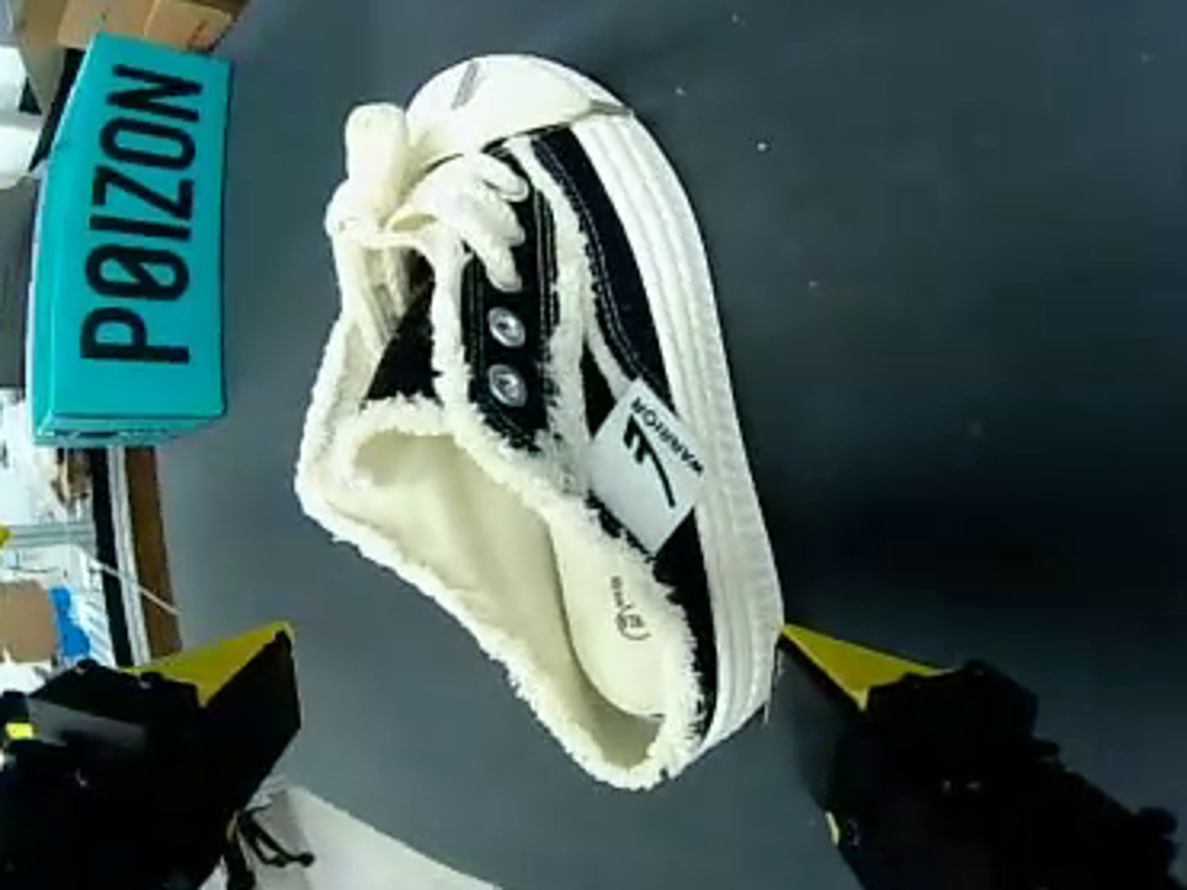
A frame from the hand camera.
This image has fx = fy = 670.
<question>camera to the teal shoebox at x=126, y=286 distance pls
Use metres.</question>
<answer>0.456</answer>
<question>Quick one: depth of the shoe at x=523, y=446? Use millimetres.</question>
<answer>149</answer>
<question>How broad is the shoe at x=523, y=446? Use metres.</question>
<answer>0.133</answer>
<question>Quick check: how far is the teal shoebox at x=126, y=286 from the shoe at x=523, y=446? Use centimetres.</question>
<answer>44.2</answer>
